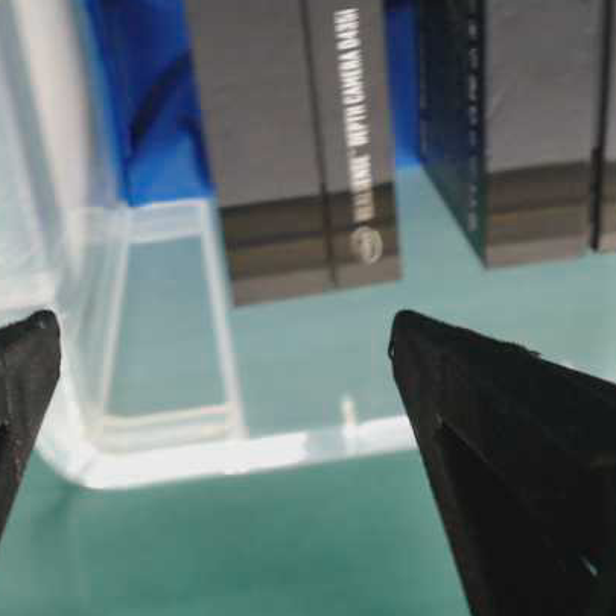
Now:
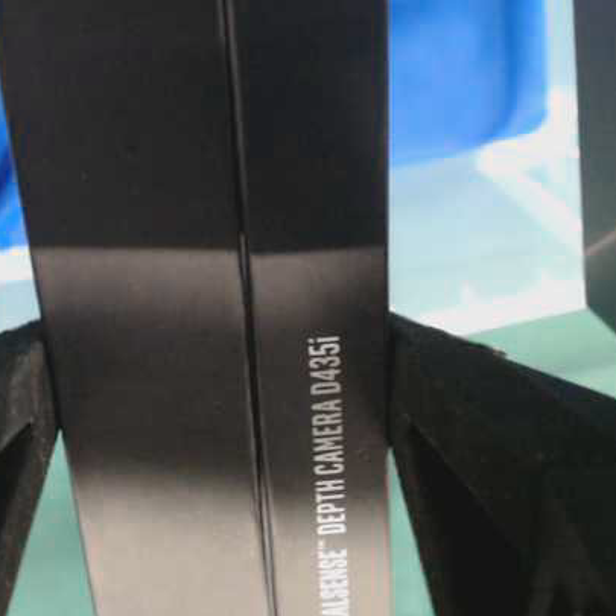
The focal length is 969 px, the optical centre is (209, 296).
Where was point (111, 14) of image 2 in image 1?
out of view
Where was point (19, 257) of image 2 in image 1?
[155, 214]
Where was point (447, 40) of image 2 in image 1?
out of view
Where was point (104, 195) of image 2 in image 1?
out of view
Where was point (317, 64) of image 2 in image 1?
out of view
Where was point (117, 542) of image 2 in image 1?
out of view
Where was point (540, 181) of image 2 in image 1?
out of view
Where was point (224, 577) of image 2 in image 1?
out of view
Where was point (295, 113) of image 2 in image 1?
out of view
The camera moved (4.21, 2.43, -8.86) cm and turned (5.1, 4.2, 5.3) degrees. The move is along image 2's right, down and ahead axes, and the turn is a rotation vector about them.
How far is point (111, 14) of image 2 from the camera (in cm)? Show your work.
Same point in image 1: out of view, so can't triangulate
Depth ≈ 13.4 cm
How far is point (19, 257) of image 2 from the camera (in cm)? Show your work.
Same point in image 1: (155, 214)
Lens distortion: small
Corrected for the turn = (155, 214) rotated by (-5.1, -4.2, -5.3) degrees = (80, 309)
Shift in x = 80 - 19 = 61 px
Pixels from centre = 80 - 209 = -129 px
Depth = (focal length · move right - pixels from centre · move ahead) / shift = (969 · 4.21 - (-129) · (-8.86)) / 61 = (4079.49 - 1142.94) / 61 = 2936.55 / 61 = 48.1 cm
